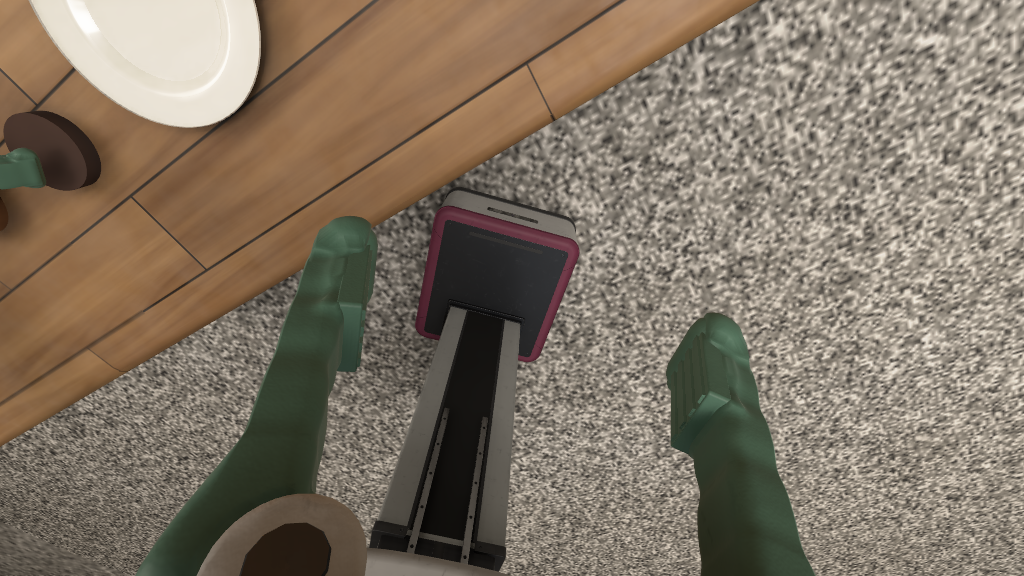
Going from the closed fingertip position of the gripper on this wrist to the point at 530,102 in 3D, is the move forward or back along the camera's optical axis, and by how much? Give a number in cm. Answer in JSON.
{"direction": "forward", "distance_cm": 19.3}

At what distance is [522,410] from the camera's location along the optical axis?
5.551 ft

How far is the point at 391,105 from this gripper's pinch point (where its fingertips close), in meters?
0.274

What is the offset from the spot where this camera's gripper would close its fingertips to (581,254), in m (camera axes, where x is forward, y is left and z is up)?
(1.188, -0.217, 0.112)

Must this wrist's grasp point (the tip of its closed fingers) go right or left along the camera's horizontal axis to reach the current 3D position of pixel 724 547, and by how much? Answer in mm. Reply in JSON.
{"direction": "right", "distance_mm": 33}

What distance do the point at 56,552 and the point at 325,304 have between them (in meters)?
4.038

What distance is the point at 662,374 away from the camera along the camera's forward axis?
1.554 metres

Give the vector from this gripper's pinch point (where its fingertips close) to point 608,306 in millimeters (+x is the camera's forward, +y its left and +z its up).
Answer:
(1281, -325, -59)

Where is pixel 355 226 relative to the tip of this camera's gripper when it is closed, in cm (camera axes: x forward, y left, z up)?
(-2.1, 5.0, 2.2)

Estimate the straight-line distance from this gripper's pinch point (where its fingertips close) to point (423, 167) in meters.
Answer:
0.264

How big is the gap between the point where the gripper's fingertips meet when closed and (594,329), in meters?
1.371

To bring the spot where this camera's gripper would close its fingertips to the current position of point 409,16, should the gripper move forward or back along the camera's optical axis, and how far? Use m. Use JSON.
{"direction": "forward", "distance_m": 0.169}

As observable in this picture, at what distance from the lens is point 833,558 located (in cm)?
209.4

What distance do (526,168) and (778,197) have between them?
2.419ft

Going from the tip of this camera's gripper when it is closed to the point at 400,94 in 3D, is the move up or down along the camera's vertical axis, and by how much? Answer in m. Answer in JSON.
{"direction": "up", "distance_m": 0.160}

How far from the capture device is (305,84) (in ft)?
1.088

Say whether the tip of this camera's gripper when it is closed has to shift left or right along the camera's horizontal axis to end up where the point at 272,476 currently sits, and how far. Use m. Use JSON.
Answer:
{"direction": "left", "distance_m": 0.041}

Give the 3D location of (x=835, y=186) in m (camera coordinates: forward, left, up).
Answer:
(1.172, -0.921, 0.289)

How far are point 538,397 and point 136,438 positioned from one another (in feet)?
6.254

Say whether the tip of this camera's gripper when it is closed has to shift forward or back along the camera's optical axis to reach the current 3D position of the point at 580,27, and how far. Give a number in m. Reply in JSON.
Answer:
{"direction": "forward", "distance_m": 0.166}
